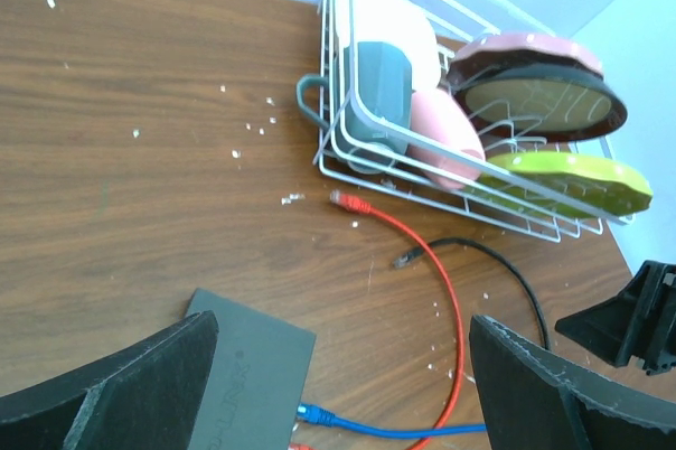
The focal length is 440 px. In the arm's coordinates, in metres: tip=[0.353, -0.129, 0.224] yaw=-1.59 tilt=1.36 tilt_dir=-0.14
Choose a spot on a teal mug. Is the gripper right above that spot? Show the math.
Teal mug: pixel (375, 85)
Spot straight below the gripper: (212, 401)
Offset right in the image ≈ 0.086 m
Offset up in the image ≈ 0.275 m
Image right, in the arm's axes = (cos(yaw), sin(yaw)) = (cos(-1.59), sin(-1.59)) = (-0.019, -1.000)
Image up, in the arm's axes = (-sin(yaw), cos(yaw)) = (1.000, -0.019)
Move = offset right × image right + offset up × image up = 0.086 × (-0.019, -1.000) + 0.275 × (1.000, -0.019) = (0.273, -0.091) m
Goal = tip + move = (0.353, -0.129) + (0.273, -0.091) = (0.626, -0.220) m
Length of the move = √(0.273² + (-0.091)²) = 0.288 m
Lined up (within 0.02 m)? 0.288 ≥ 0.02, so no
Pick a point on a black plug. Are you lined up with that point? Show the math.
Black plug: pixel (403, 258)
Spot straight below the gripper: (212, 401)
Offset right in the image ≈ 0.175 m
Offset up in the image ≈ 0.161 m
Image right, in the arm's axes = (cos(yaw), sin(yaw)) = (cos(-1.59), sin(-1.59)) = (-0.019, -1.000)
Image up, in the arm's axes = (-sin(yaw), cos(yaw)) = (1.000, -0.019)
Move = offset right × image right + offset up × image up = 0.175 × (-0.019, -1.000) + 0.161 × (1.000, -0.019) = (0.158, -0.178) m
Goal = tip + move = (0.353, -0.129) + (0.158, -0.178) = (0.511, -0.307) m
Length of the move = √(0.158² + (-0.178)²) = 0.238 m
Lined up (within 0.02 m)? 0.238 ≥ 0.02, so no
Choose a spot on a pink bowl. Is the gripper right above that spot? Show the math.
Pink bowl: pixel (448, 136)
Spot straight below the gripper: (212, 401)
Offset right in the image ≈ 0.168 m
Offset up in the image ≈ 0.251 m
Image right, in the arm's axes = (cos(yaw), sin(yaw)) = (cos(-1.59), sin(-1.59)) = (-0.019, -1.000)
Image up, in the arm's axes = (-sin(yaw), cos(yaw)) = (1.000, -0.019)
Move = offset right × image right + offset up × image up = 0.168 × (-0.019, -1.000) + 0.251 × (1.000, -0.019) = (0.248, -0.173) m
Goal = tip + move = (0.353, -0.129) + (0.248, -0.173) = (0.601, -0.302) m
Length of the move = √(0.248² + (-0.173)²) = 0.302 m
Lined up (within 0.02 m)? 0.302 ≥ 0.02, so no
